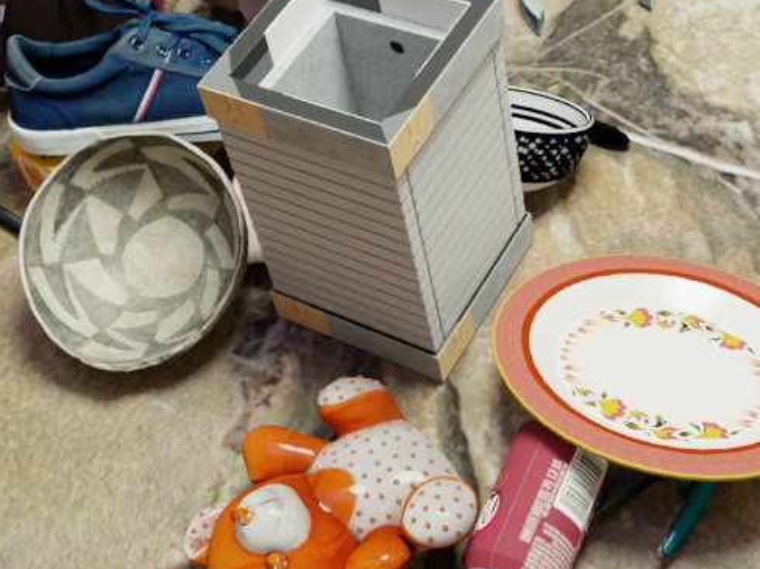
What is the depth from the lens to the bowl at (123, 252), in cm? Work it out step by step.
Opposite edges: (132, 135), (132, 372)
Actual size across the line of sight ≈ 18.0 cm
Size in the image = 372 - 135 = 237 px
Focal length ≈ 1430 px
Distance = focal length * actual size / size in the image = 1430 * 18.0 / 237 = 108.6 cm
